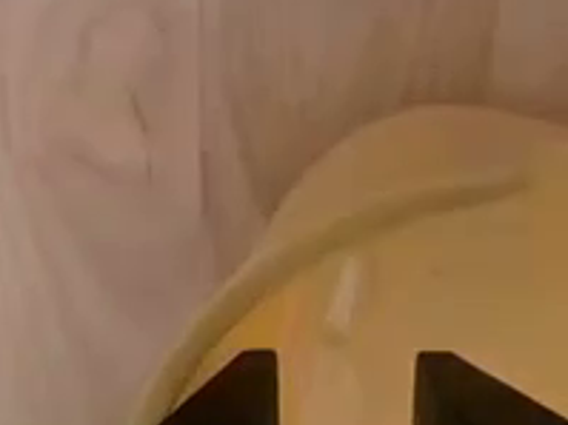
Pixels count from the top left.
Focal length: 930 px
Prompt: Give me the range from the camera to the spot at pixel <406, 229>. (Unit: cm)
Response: 16.0 centimeters

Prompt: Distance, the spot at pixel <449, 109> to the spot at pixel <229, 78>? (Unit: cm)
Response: 3.6 centimeters

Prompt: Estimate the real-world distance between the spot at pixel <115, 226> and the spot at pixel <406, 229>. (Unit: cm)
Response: 5.1 centimeters

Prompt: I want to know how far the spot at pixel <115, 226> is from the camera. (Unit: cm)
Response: 16.4 centimeters

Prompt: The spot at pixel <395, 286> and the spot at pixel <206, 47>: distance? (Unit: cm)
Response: 5.3 centimeters

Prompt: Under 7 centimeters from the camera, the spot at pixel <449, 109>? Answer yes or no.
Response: no

